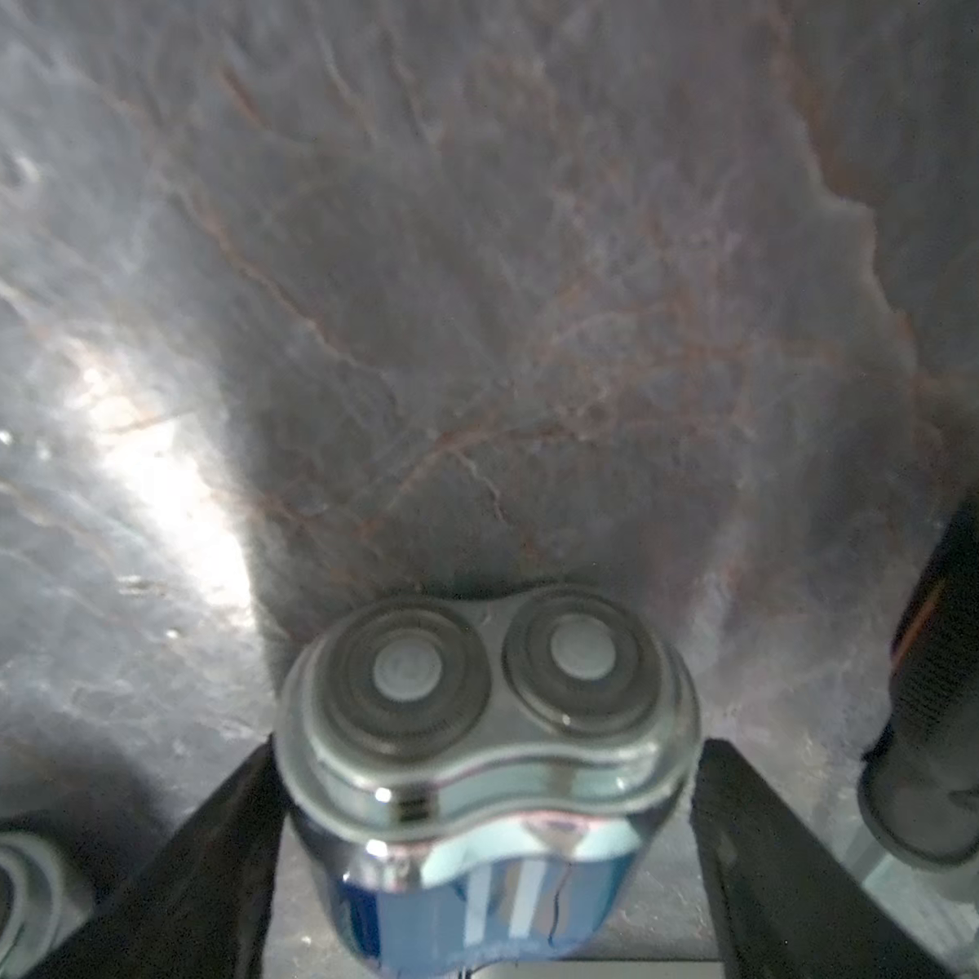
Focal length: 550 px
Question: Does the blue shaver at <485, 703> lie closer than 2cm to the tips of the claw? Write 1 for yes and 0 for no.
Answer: 0

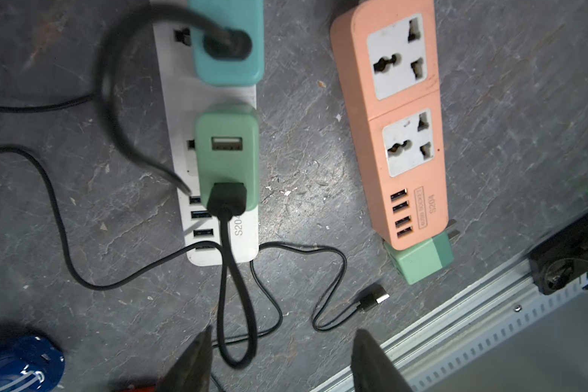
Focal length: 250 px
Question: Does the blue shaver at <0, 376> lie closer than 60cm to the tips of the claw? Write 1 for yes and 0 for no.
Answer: 1

